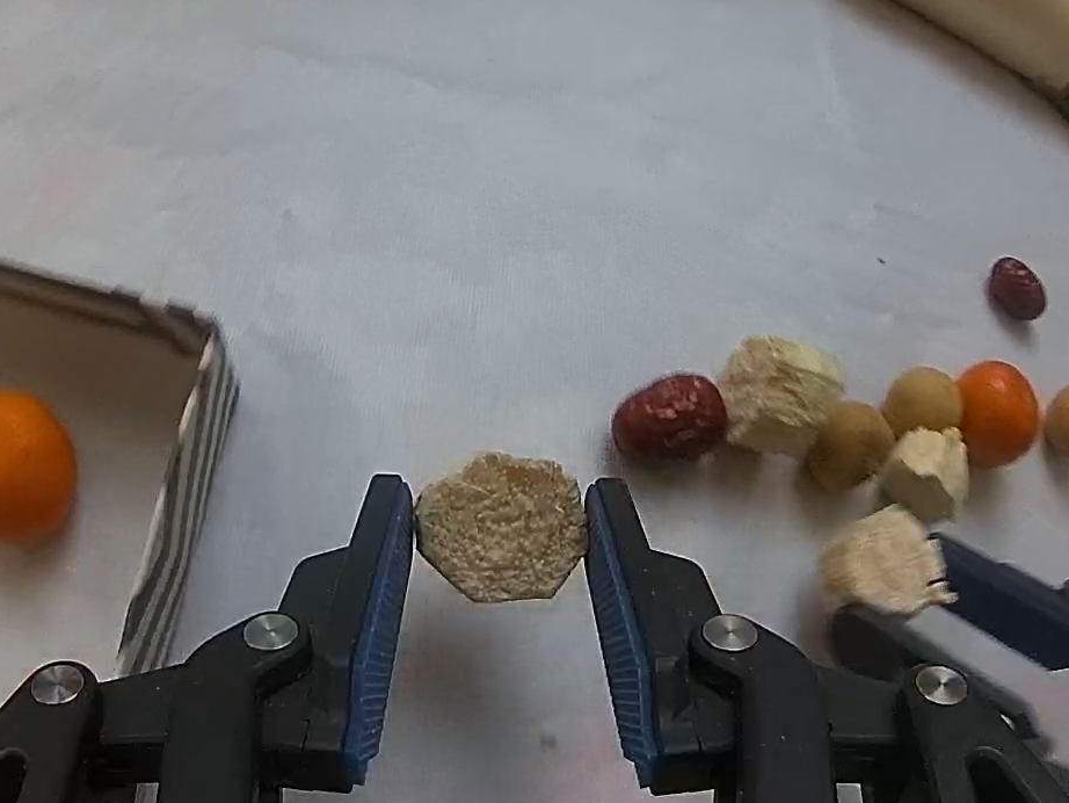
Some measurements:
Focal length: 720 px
- Suppose the dark red wrinkled date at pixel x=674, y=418 is dragged straight away from the small orange mandarin at pixel x=4, y=461. Which way does it move in the camera's view, right or left? Answer in JSON.
- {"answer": "right"}
- After trading the spots of the small orange mandarin at pixel x=4, y=461 and the dark red wrinkled date, which way would the dark red wrinkled date have moved in the picture, left or right? Answer in JSON.
- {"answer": "left"}
